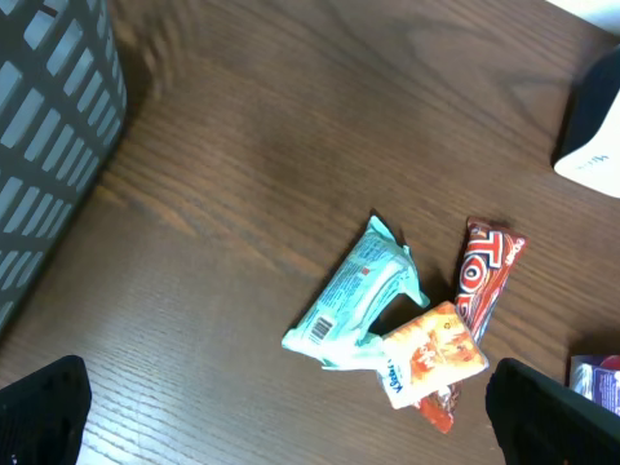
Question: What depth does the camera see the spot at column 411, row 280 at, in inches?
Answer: 13.0 in.

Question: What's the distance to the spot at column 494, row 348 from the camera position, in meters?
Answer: 0.377 m.

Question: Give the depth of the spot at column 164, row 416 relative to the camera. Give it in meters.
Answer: 0.315 m.

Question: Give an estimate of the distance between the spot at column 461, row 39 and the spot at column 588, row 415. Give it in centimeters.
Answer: 40.9 cm.

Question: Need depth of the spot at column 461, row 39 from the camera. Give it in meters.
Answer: 0.405 m.

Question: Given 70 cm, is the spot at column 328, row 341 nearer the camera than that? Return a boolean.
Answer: True

